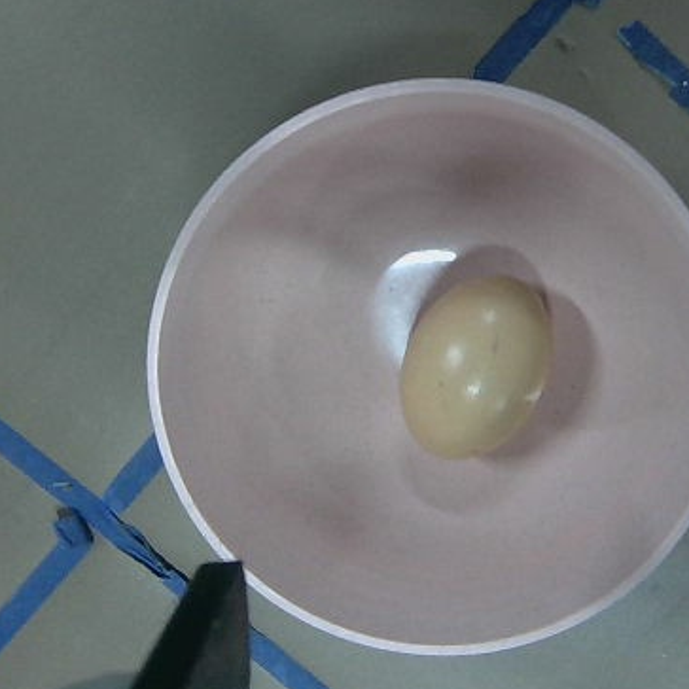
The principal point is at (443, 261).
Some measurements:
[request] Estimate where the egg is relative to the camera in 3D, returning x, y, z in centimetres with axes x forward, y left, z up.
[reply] (24.8, -0.9, -3.0)
